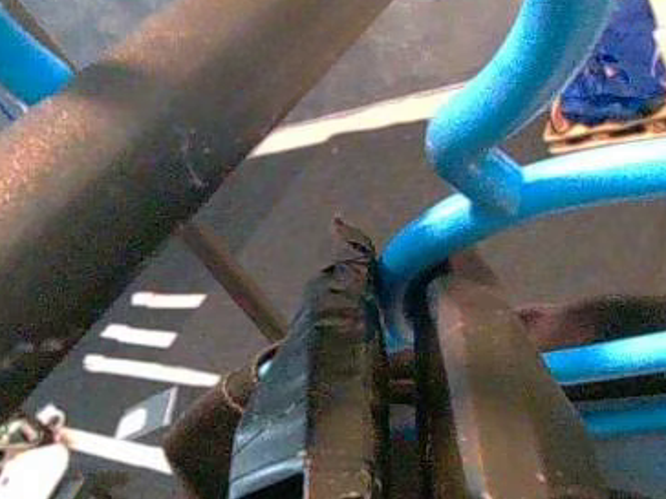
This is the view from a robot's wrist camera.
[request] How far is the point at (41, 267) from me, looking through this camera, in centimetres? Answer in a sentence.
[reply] The distance between the lens and the point at (41, 267) is 6.6 cm.
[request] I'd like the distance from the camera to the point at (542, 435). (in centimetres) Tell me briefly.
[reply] The point at (542, 435) is at a depth of 6.8 cm.
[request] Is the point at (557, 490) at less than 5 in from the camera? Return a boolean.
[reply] True
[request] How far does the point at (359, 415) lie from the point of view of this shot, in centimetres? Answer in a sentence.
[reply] The point at (359, 415) lies at roughly 7.3 cm from the camera.
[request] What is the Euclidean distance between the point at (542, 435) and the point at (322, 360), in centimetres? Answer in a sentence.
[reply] The distance separating the point at (542, 435) and the point at (322, 360) is roughly 2.3 cm.
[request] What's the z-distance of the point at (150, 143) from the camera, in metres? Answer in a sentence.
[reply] The point at (150, 143) has a depth from the camera of 0.079 m.
